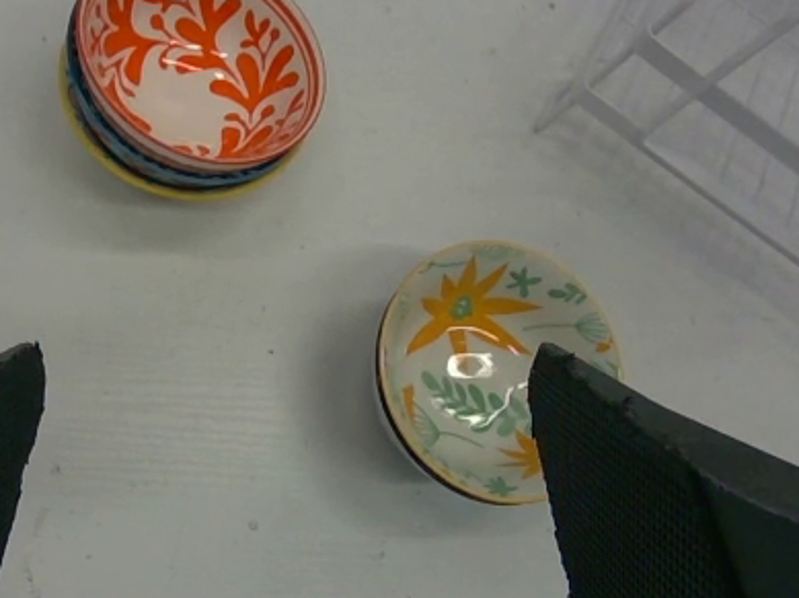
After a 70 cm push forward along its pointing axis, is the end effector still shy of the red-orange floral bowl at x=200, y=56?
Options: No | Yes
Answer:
No
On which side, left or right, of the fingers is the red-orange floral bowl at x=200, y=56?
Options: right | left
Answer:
left
